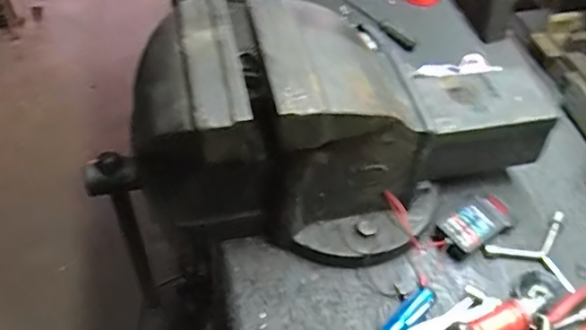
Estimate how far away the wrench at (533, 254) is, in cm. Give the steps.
Edges: (482, 249), (574, 290)
Actual size across the view ≈ 13.8 cm
Size in the image = √((574 - 482)² + (290 - 249)²) = 101 px
Focal length ≈ 560 px
Depth = focal length · actual size / size in the image = 560 · 13.8 / 101 = 76.5 cm
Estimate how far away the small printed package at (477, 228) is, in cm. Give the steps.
Edges: (446, 249), (508, 207)
Actual size across the view ≈ 10.1 cm
Size in the image = √((508 - 446)² + (249 - 207)²) = 75 px
Depth = focal length · actual size / size in the image = 560 · 10.1 / 75 = 75.4 cm
